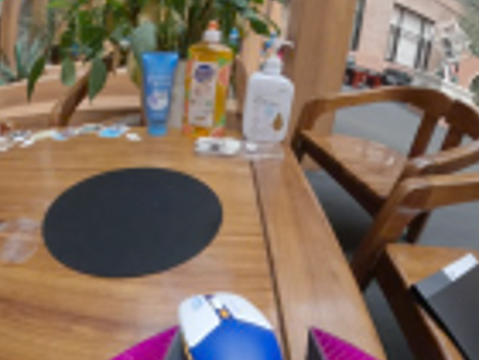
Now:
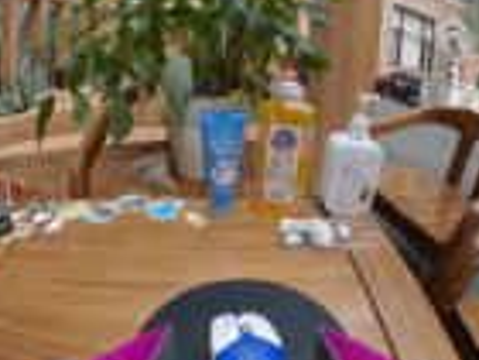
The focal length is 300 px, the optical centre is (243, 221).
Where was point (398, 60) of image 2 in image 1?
[393, 57]
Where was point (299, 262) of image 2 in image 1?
[204, 162]
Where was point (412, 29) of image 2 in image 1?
[411, 28]
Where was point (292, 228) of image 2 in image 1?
[206, 141]
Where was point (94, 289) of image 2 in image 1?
[44, 172]
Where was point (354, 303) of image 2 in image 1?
[239, 189]
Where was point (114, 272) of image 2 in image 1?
[61, 163]
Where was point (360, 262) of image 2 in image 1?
[259, 168]
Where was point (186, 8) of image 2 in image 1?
out of view
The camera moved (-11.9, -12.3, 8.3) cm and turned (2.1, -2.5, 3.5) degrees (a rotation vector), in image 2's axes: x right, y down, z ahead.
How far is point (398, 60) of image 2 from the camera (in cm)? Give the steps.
Same point in image 1: (393, 57)
Lens distortion: too large to triangulate
Depth ≈ 589.5 cm
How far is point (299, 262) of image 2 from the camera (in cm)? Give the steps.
Same point in image 1: (204, 162)
Lens distortion: small
With the camera's turn undone = (204, 162) rotated by (-2.1, 2.5, -3.5) degrees = (214, 176)
Disparity in y = 176 - 262 = -86 px
Pixels from centre = 176 - 221 = -45 px
Depth = (focal length · move down - pixels from centre · move ahead) / disparity = (300 · (-12.3) - (-45) · 8.3) / (-86) = (-3690 - (-373.5)) / (-86) = -3316.5 / (-86) = 38.6 cm
